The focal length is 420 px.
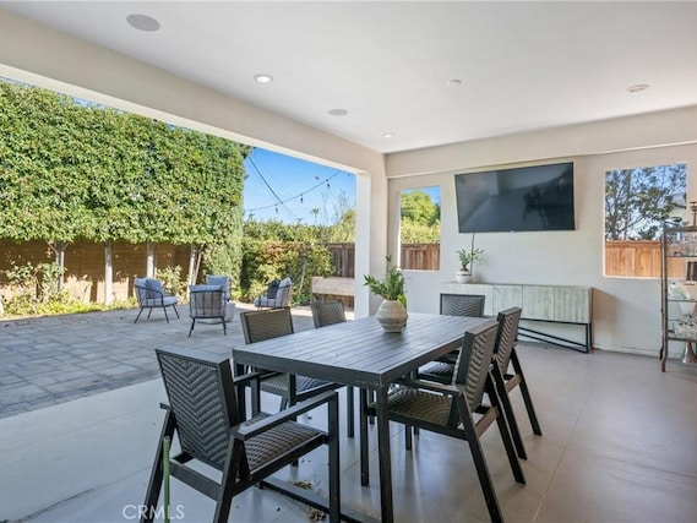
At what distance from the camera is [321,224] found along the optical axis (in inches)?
369

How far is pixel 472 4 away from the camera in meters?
2.80

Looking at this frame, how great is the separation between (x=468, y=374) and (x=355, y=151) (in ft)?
15.9

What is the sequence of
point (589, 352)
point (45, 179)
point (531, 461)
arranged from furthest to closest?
point (45, 179), point (589, 352), point (531, 461)

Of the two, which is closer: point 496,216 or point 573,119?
point 573,119

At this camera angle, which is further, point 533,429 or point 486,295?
point 486,295

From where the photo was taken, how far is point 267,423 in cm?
155

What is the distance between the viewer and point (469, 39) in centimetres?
326

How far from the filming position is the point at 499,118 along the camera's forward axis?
5.17m

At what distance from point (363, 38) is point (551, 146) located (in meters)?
3.59

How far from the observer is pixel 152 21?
2.92 metres

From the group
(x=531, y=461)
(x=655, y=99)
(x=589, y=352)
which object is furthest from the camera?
(x=589, y=352)

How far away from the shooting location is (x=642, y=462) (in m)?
2.54

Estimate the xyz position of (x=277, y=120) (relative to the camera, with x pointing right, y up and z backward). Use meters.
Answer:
(-0.84, 1.65, -4.94)

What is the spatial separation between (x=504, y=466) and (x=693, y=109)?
15.5 ft

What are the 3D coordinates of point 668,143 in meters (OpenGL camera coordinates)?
(3.68, 1.36, -5.05)

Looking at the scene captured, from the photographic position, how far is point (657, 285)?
527cm

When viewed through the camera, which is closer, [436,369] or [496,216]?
[436,369]

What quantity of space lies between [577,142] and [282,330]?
4.72 m

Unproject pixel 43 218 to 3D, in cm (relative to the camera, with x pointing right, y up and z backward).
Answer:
(-521, 73, -704)

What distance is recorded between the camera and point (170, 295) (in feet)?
27.7

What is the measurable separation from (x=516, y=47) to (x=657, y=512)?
10.4 ft

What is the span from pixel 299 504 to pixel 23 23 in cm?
356
